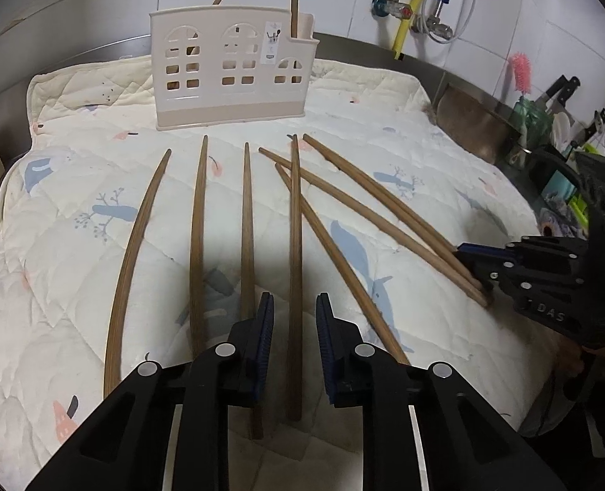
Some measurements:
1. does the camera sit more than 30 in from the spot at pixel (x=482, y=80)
no
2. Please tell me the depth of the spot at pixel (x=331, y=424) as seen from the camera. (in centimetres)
~10.0 cm
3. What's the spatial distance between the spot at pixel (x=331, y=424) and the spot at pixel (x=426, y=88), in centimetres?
~67.6 cm
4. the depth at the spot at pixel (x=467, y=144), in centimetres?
~36.1 cm
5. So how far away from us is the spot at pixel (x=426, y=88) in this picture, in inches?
~19.3 in
